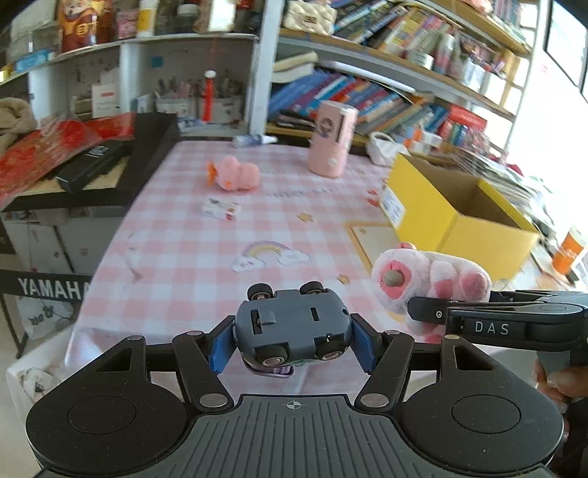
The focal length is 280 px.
1. Which is horizontally closer to the image's left edge, the grey toy car or the pink plush toy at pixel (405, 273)?
A. the grey toy car
B. the pink plush toy
A.
2. If the only one of the pink cylinder at pixel (335, 118) and the grey toy car left unmoved is the one nearest the lens, is the grey toy car left unmoved?
A. no
B. yes
B.
3. To pan the camera from the grey toy car toward the pink plush toy, which way should it not turn, right or left?
A. right
B. left
B.
4. Ranking the objects by how close they appear to the image's bottom edge, closest first, does the grey toy car rank above the pink cylinder at pixel (335, 118)?
A. no
B. yes
B.
5. Which of the pink cylinder at pixel (335, 118) or the grey toy car could be photographed in full against the smaller backdrop?
A. the pink cylinder
B. the grey toy car
B.
